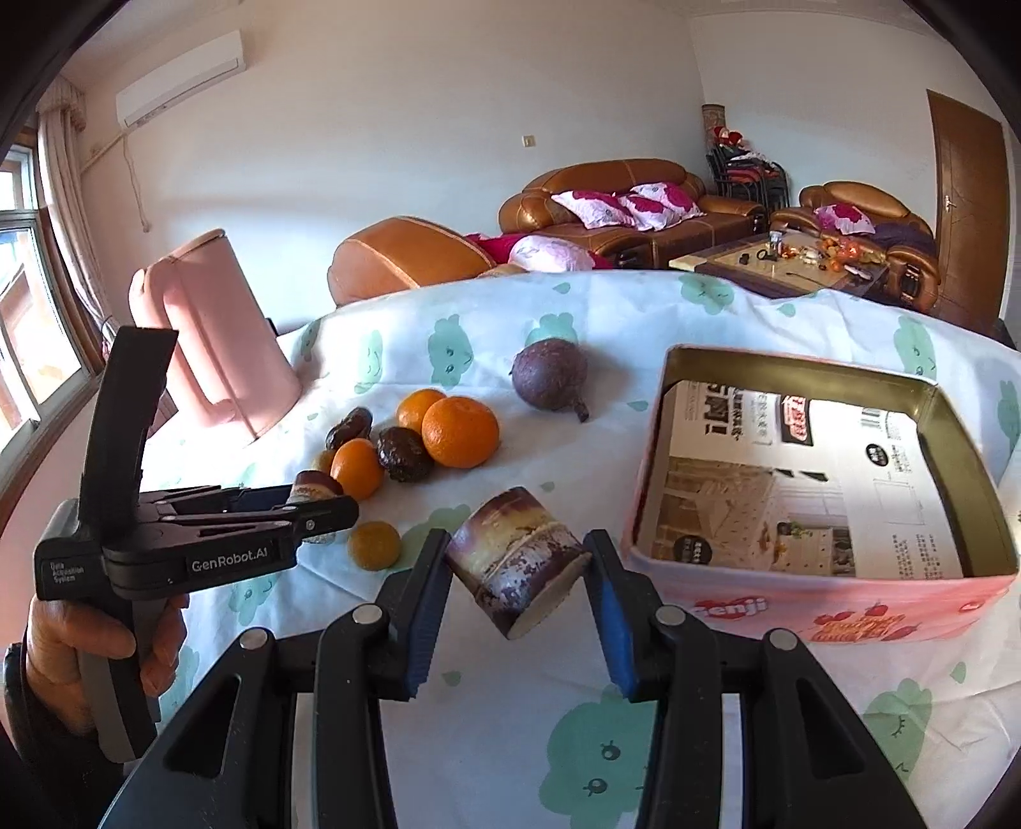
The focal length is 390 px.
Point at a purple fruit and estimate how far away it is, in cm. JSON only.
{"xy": [551, 370], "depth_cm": 24.1}
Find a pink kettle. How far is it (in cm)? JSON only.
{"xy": [231, 378], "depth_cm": 30.4}
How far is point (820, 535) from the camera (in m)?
0.14
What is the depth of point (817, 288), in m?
1.07
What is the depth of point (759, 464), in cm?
18.9
